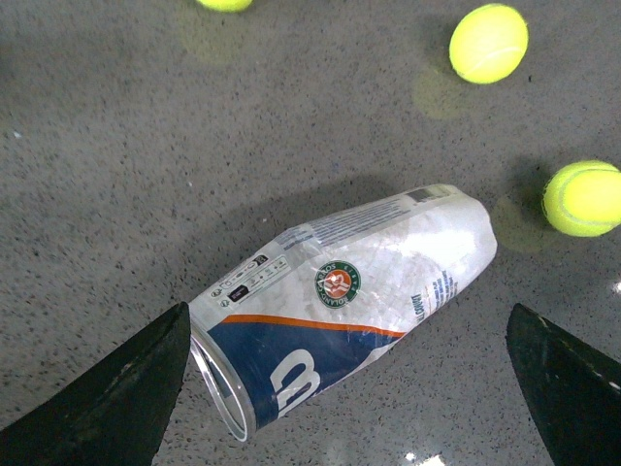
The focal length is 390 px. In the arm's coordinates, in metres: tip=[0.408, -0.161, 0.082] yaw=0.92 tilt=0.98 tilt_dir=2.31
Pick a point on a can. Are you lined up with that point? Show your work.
Can: pixel (340, 311)
Going straight down, the gripper lands at: (272, 362)
Offset right in the picture ≈ 0.035 m
Offset up in the picture ≈ 0.028 m
Picture right, in the arm's axes = (cos(yaw), sin(yaw)) = (cos(0.92), sin(0.92)) = (0.606, 0.796)
Picture up, in the arm's axes = (-sin(yaw), cos(yaw)) = (-0.796, 0.606)
Move = offset right × picture right + offset up × picture up = 0.035 × (0.606, 0.796) + 0.028 × (-0.796, 0.606) = (-0.001, 0.045) m
New position = tip + move = (0.408, -0.161) + (-0.001, 0.045) = (0.407, -0.116) m
Distance to move = √((-0.001)² + 0.045²) = 0.045 m
Lined up (within 0.02 m)? 0.045 ≥ 0.02, so no
